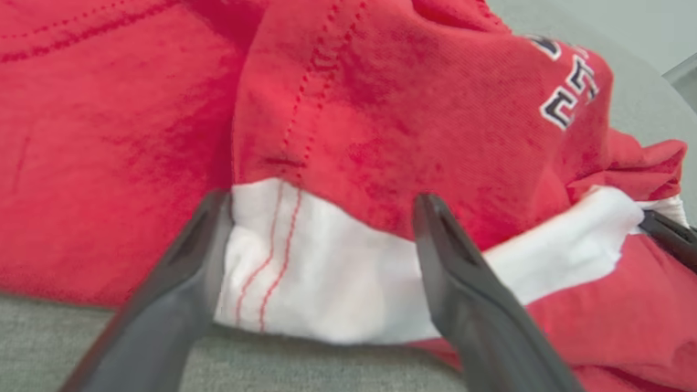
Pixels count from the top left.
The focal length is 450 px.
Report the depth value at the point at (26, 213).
0.09 meters
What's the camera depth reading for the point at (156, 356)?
0.07 meters
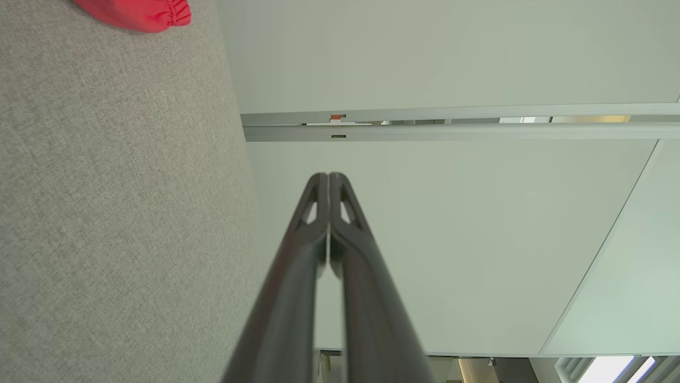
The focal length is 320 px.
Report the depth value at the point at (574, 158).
0.79 meters
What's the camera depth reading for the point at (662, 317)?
1.20 meters
